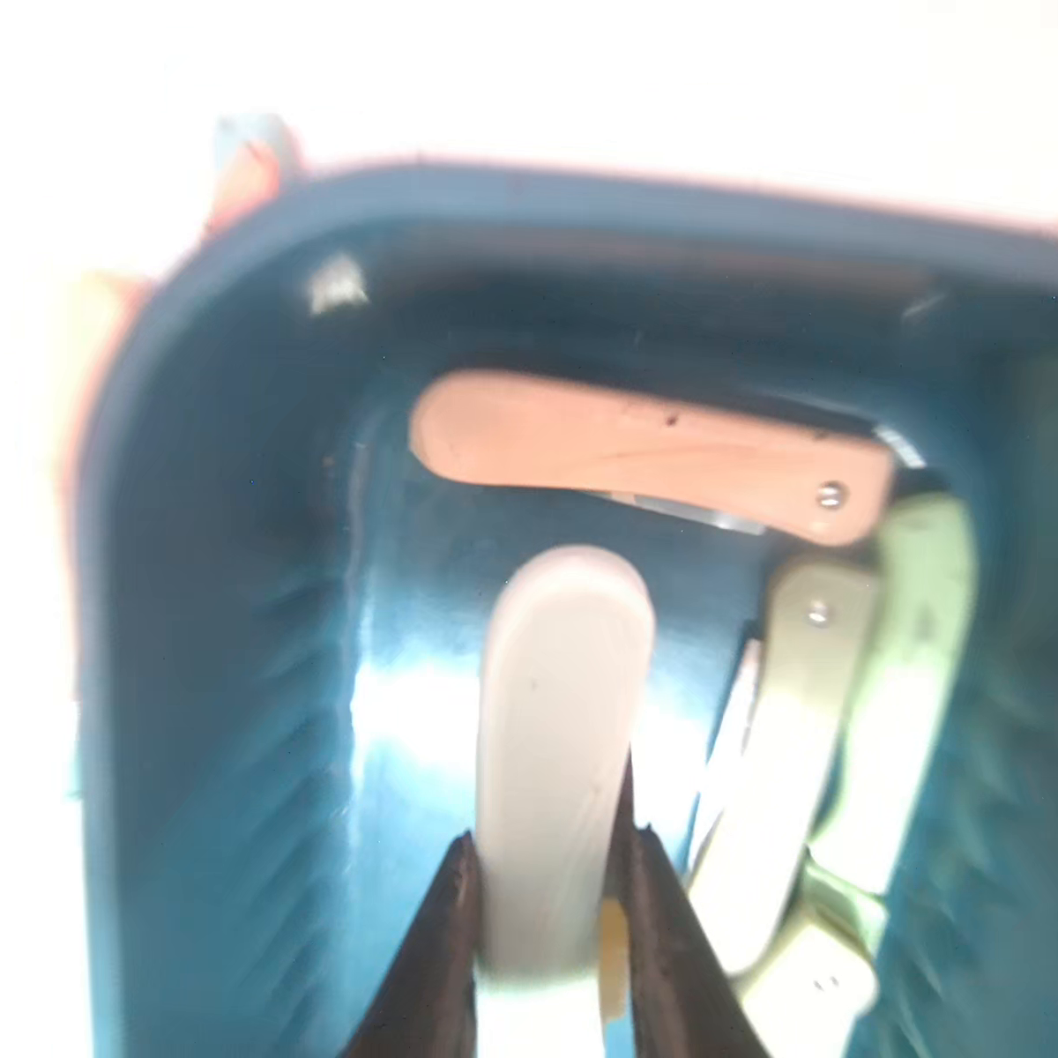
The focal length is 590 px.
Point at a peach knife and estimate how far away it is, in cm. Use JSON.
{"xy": [649, 459], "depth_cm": 12.7}
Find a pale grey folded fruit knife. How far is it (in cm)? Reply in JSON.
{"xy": [562, 697], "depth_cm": 8.0}
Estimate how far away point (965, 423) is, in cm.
11.7
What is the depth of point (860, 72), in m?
0.122
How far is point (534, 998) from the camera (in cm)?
8.8
